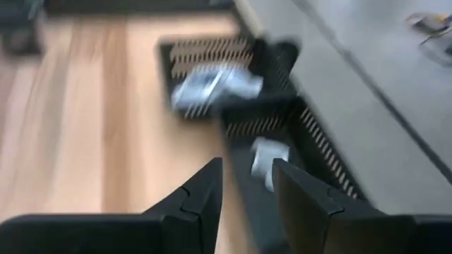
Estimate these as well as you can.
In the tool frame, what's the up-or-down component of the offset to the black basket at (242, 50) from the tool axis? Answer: Nudge it 0.044 metres up.
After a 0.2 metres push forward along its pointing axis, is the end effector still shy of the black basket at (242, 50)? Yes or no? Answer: yes
